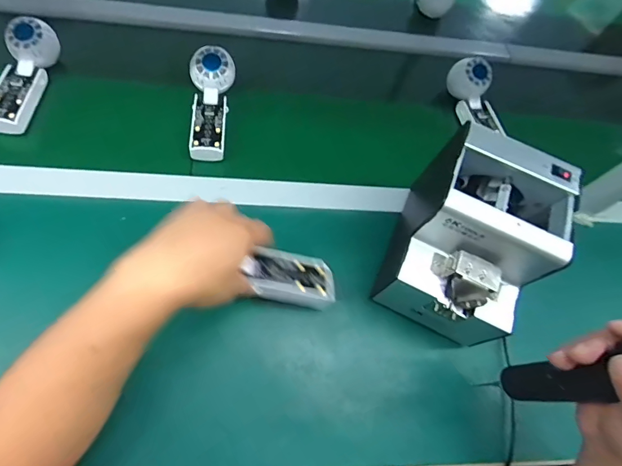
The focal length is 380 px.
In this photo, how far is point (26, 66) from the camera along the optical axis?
19.02 inches

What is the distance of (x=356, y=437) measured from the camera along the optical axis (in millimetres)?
402

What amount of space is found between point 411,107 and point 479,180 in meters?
0.28

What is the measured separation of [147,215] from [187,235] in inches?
6.84

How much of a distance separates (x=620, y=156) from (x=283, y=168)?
65.7 cm

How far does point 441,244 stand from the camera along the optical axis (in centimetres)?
41.3

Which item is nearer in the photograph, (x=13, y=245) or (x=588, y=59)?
(x=13, y=245)

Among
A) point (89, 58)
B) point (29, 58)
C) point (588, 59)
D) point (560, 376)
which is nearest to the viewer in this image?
point (560, 376)

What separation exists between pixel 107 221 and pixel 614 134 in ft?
2.88

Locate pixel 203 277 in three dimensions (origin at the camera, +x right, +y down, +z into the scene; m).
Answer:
(-0.089, 0.036, 0.307)

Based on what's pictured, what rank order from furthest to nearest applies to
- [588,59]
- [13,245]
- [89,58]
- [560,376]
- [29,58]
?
[588,59] > [89,58] > [29,58] > [13,245] > [560,376]

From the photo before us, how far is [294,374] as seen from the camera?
416 mm

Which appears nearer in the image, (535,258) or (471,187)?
(535,258)

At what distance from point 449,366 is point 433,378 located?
0.080 feet

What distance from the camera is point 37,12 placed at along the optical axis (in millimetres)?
557

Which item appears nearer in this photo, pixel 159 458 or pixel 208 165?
pixel 159 458

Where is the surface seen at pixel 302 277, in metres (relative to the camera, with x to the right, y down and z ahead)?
(-0.010, 0.049, 0.420)

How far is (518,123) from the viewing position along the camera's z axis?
2.957 ft

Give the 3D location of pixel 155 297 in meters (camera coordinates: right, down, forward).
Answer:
(-0.121, 0.050, 0.285)

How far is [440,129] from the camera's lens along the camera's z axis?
664 mm

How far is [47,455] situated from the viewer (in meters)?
0.25

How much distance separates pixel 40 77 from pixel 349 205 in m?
0.46

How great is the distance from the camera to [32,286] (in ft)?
1.30
